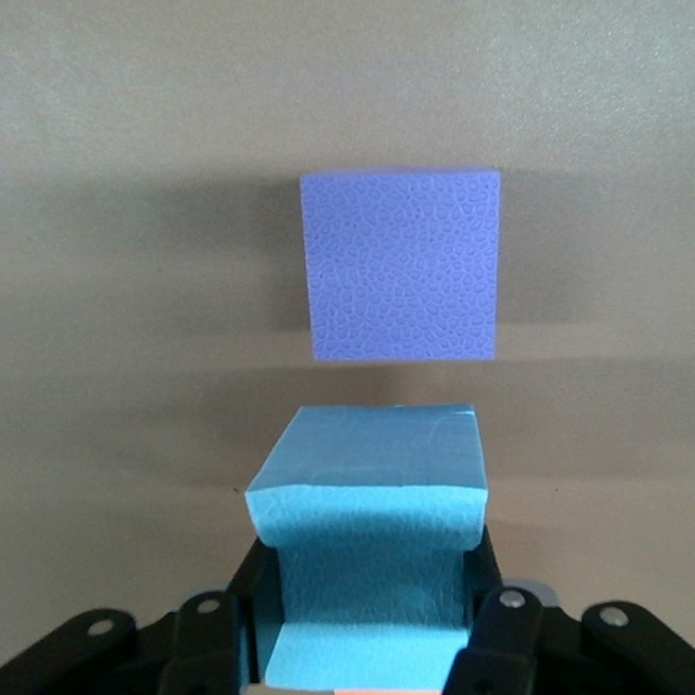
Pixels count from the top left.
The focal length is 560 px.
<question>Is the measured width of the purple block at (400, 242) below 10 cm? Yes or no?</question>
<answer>yes</answer>
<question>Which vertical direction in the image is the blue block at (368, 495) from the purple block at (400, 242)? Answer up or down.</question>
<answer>down</answer>
